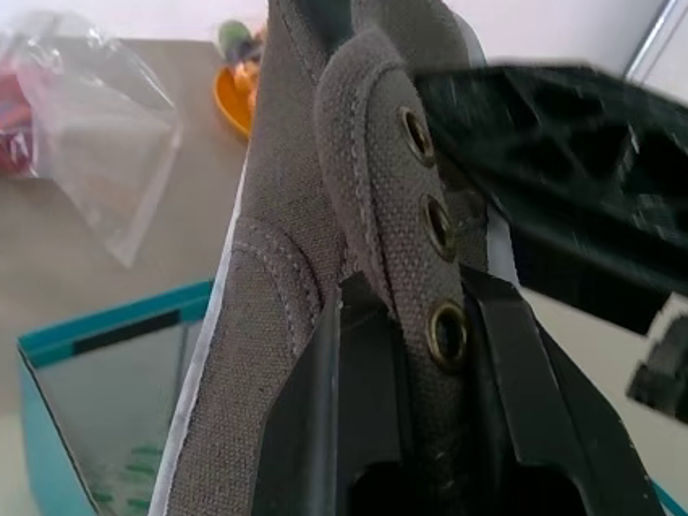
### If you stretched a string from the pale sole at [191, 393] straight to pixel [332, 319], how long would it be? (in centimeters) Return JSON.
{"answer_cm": 4.0}

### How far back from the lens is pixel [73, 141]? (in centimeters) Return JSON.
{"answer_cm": 38.3}

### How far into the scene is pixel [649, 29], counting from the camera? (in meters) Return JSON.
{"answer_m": 0.992}

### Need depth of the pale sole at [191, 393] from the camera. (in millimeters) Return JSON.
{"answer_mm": 104}

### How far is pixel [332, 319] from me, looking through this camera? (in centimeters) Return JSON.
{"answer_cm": 7.4}

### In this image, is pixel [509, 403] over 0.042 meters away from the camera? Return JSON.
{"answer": true}

